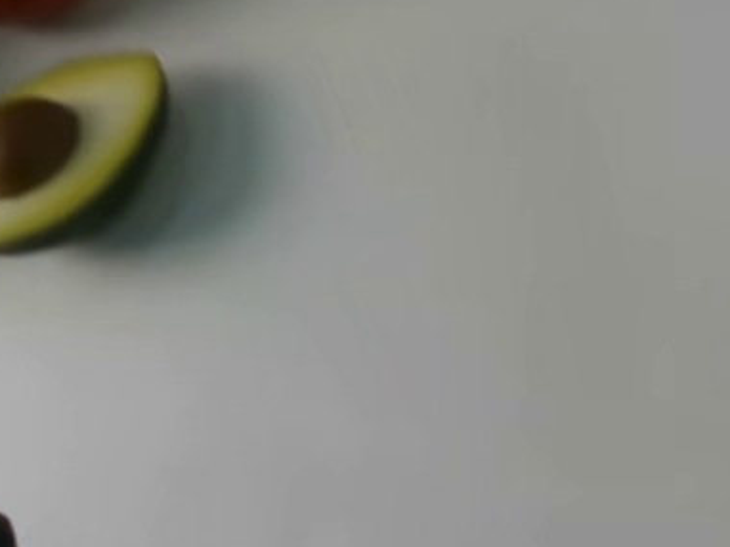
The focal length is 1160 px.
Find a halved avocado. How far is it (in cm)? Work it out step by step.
Pixel: (58, 150)
Edge pixels: (15, 91), (88, 226)
Apparent size = √((88 - 15)² + (226 - 91)²) = 153 px
Actual size ≈ 5.3 cm
Depth = focal length × actual size / apparent size = 1160 × 5.3 / 153 = 40.2 cm
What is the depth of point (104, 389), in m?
0.40
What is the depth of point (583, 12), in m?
0.39
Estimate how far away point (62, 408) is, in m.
0.40
